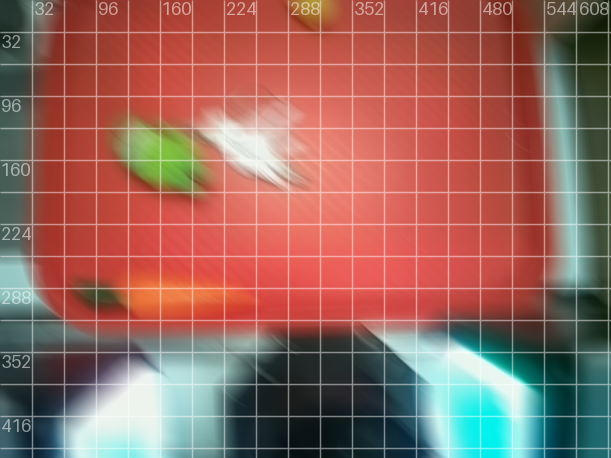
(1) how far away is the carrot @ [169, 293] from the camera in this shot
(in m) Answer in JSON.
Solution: {"estimate_m": 0.260}
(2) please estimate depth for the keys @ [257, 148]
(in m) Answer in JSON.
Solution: {"estimate_m": 0.289}
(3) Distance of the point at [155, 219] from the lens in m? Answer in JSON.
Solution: {"estimate_m": 0.282}
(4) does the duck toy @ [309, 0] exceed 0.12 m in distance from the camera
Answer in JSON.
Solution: {"estimate": true}
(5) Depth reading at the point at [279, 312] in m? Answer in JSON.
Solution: {"estimate_m": 0.273}
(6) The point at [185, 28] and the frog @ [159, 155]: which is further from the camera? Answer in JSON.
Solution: {"estimate": "point at [185, 28]"}
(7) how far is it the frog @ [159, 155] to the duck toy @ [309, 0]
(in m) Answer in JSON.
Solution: {"estimate_m": 0.172}
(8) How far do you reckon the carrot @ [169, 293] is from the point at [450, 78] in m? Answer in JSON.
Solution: {"estimate_m": 0.284}
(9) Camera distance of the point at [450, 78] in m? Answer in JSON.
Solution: {"estimate_m": 0.303}
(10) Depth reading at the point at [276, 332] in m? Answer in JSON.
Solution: {"estimate_m": 0.279}
